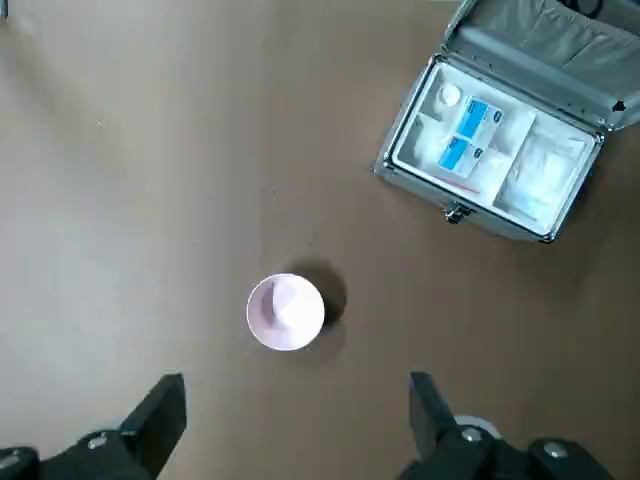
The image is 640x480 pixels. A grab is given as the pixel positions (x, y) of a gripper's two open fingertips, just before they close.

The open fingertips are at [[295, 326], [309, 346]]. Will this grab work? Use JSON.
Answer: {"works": true}

